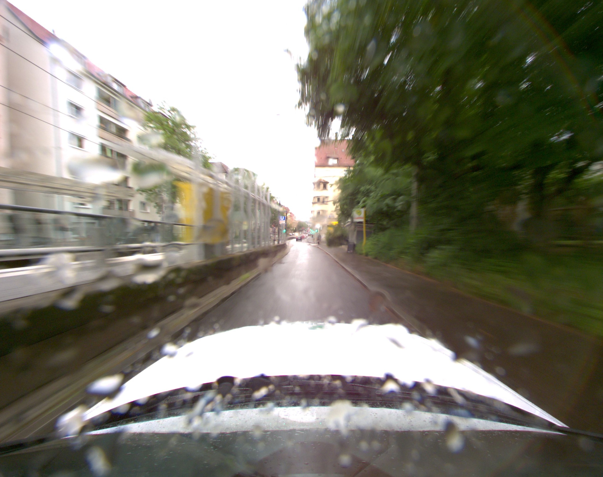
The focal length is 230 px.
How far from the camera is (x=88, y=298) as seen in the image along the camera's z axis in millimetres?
2579

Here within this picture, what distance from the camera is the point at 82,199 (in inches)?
513

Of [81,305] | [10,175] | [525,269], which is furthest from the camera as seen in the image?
[10,175]

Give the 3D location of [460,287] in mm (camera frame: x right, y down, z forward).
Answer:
(4050, 1287, 5905)

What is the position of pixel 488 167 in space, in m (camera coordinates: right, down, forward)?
(6.00, -2.27, 7.41)

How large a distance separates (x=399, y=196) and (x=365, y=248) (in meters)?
4.75

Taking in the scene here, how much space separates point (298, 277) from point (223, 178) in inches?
173

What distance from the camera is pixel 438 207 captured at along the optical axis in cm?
794

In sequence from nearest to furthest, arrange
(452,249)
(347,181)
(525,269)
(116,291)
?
(116,291)
(525,269)
(452,249)
(347,181)

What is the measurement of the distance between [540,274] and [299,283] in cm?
572

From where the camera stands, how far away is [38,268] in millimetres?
3572

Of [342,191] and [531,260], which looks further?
[342,191]

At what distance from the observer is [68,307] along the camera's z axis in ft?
7.65

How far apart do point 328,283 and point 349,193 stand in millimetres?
11603

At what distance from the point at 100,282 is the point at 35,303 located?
78cm

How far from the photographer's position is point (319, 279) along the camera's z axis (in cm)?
790

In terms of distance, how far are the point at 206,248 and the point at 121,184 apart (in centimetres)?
3035

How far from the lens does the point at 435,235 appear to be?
8851 mm

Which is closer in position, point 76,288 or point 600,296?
point 76,288

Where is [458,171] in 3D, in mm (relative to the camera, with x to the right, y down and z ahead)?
(5574, -2378, 8229)

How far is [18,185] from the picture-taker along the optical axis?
10256mm

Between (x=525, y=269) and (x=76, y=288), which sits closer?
(x=76, y=288)

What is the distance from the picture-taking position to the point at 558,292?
12.5 feet
